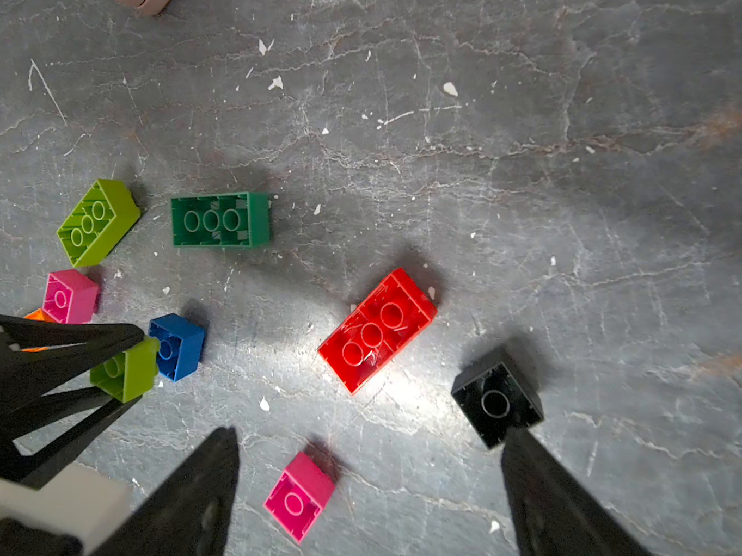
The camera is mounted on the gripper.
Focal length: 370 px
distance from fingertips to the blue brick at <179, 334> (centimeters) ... 21.0
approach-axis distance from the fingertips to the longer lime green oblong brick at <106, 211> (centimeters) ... 18.8
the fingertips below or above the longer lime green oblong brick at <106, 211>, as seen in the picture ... below
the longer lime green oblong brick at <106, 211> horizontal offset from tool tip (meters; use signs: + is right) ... -0.203
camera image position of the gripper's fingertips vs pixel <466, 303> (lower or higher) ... lower
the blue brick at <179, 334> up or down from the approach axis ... down
